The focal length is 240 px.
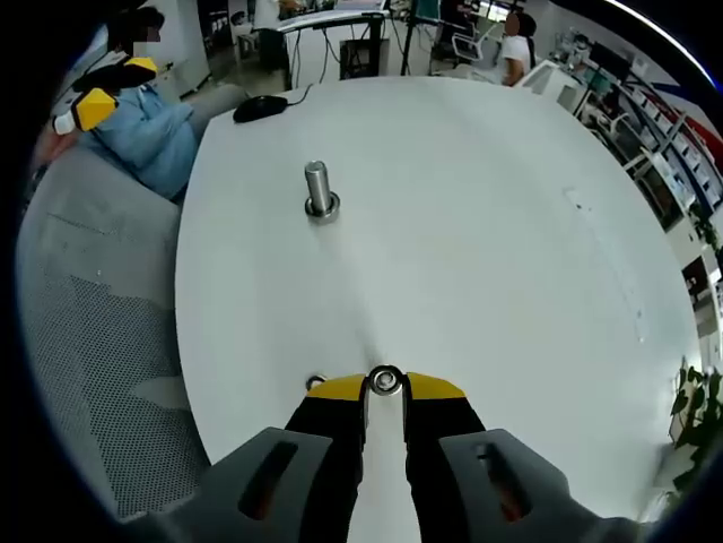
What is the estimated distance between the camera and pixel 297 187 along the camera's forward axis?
264 millimetres

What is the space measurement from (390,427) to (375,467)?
41 millimetres

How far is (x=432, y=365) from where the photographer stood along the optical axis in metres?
0.186

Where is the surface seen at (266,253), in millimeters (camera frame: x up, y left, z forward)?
(16, 113, 223)

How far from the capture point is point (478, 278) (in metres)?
0.223

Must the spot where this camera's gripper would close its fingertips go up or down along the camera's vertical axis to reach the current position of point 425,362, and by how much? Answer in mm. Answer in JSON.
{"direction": "down", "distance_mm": 22}

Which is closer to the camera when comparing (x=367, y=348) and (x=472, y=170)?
(x=367, y=348)

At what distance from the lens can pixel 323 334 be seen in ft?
0.635

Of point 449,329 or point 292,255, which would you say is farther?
point 292,255

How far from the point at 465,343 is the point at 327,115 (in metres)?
0.397

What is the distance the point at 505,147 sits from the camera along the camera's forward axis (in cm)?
33.7

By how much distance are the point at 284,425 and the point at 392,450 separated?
0.092 meters

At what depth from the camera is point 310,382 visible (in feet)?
0.572

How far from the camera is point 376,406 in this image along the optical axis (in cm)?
17.0

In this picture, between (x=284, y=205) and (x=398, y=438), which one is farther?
(x=284, y=205)

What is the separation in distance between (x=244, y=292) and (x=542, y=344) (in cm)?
30.5

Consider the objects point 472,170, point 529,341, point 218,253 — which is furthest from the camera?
point 472,170

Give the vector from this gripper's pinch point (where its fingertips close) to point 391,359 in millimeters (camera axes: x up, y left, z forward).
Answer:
(-18, 0, 60)

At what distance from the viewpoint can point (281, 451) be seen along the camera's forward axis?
0.050 m

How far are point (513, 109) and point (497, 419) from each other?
2.166 ft

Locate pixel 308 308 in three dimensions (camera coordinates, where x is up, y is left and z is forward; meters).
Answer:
(-0.034, 0.060, 0.203)

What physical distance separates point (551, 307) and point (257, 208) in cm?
35.7

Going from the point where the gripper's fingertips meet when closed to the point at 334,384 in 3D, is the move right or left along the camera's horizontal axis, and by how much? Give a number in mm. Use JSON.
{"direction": "left", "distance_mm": 29}

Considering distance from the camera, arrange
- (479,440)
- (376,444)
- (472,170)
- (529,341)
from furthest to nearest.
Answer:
1. (472,170)
2. (529,341)
3. (376,444)
4. (479,440)

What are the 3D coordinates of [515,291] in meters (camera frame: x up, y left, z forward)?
(-0.022, -0.145, 0.220)

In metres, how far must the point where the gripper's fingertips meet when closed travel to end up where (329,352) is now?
0.080

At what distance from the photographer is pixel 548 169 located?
1.074 feet
